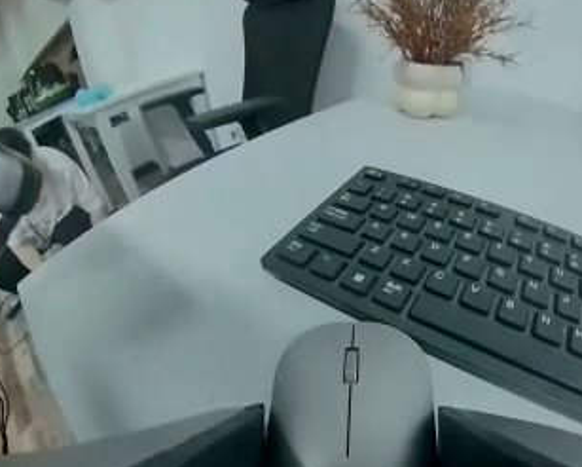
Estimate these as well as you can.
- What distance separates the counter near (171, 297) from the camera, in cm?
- Approximately 17.2 centimeters.
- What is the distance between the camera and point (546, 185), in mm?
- Around 221 millimeters.
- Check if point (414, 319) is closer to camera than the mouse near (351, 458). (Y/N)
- N
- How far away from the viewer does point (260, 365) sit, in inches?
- Its depth is about 5.0 inches.
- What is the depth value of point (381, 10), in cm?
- I'd say 34.7 centimeters.
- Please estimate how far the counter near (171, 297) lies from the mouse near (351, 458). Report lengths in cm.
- About 14.1 centimeters apart.
